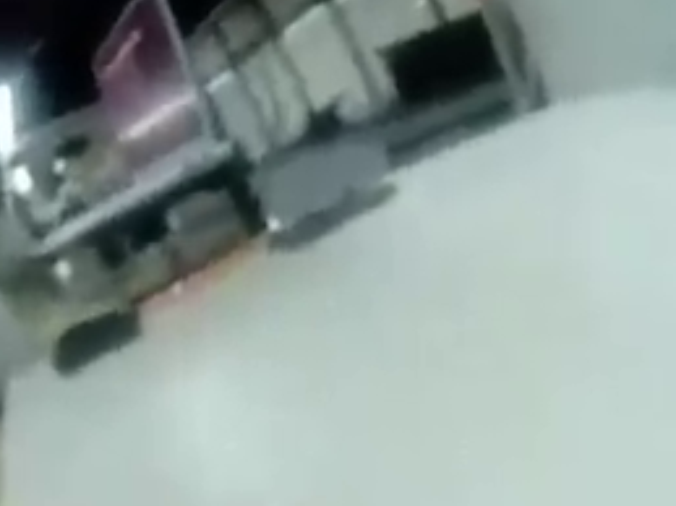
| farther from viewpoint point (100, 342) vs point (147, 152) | Point (147, 152). |
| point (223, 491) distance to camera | 21cm. |
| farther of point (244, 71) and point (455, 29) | Point (244, 71). |
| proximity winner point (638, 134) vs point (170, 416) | Point (170, 416). |
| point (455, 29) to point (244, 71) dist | 246cm. |
